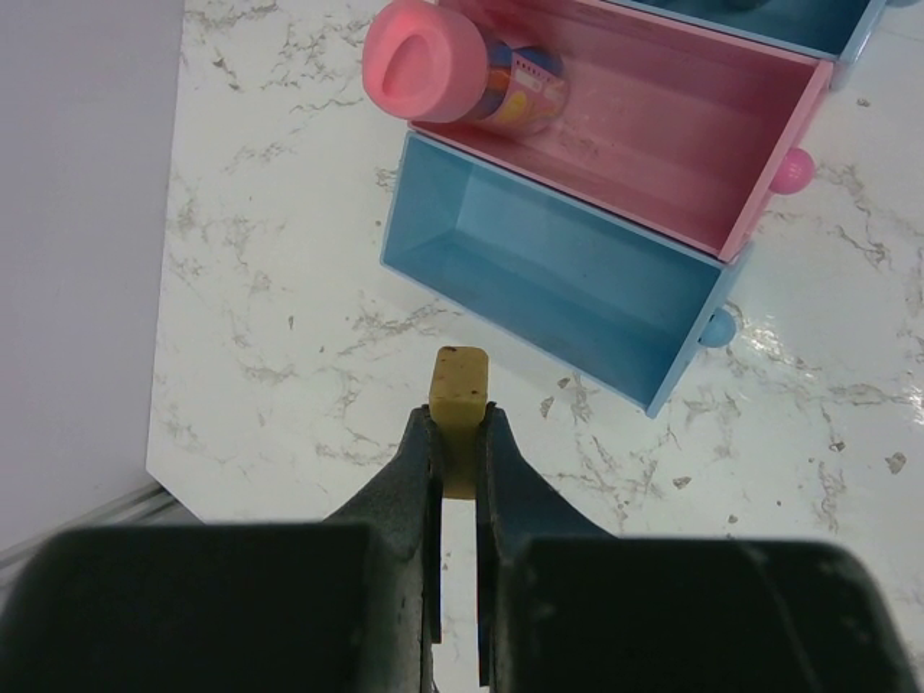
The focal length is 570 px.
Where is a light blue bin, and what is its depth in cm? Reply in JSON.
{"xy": [611, 296], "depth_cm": 32.3}
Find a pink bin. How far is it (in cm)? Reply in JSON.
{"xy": [679, 130], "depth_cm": 28.4}
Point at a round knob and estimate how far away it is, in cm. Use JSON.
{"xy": [797, 169], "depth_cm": 22.9}
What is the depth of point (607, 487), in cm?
35.6
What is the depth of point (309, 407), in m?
0.478
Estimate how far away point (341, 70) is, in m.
0.380
